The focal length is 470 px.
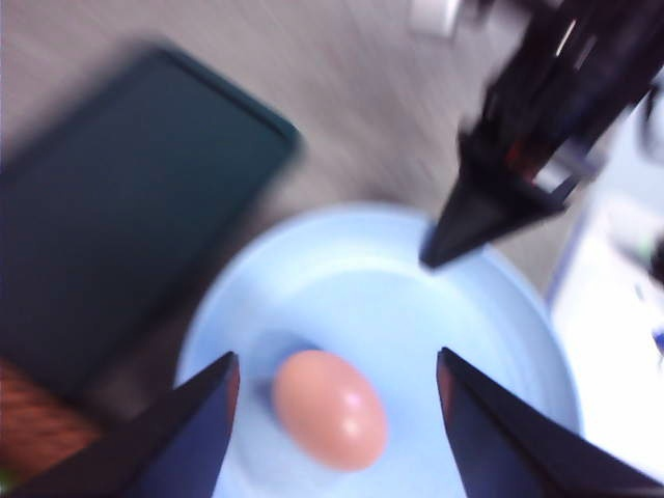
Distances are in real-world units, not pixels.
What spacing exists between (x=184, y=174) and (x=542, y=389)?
0.956 ft

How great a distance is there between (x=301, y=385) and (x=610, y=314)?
0.255m

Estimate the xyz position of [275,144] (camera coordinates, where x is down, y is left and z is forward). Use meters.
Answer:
(-0.084, 0.057, 0.383)

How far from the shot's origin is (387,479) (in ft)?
0.897

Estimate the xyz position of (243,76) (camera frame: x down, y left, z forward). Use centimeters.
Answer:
(-15.0, 8.9, 41.2)

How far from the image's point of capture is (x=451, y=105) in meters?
0.439

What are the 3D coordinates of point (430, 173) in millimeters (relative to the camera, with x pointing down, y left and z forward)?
(-63, -72, 399)

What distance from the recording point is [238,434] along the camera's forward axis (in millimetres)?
273

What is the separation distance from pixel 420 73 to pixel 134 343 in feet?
1.120

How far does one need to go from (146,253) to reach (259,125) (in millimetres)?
140

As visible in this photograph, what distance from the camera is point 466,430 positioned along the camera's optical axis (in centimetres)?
10.3

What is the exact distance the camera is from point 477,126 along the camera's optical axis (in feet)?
0.836

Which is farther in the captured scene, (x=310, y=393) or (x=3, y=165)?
(x=3, y=165)

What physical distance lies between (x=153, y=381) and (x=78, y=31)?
31.1 cm

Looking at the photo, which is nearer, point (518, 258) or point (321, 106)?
point (518, 258)

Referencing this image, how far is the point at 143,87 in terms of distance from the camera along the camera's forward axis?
38.8cm

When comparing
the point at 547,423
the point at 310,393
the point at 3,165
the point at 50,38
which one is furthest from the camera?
the point at 50,38

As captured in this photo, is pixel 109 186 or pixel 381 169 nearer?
pixel 109 186

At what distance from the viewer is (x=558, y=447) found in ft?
0.260

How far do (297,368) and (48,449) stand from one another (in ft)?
0.406

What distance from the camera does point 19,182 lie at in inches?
13.18

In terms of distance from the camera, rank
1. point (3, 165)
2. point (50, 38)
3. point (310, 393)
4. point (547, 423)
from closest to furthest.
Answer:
point (547, 423) < point (310, 393) < point (3, 165) < point (50, 38)

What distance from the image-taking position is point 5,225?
31.9 centimetres
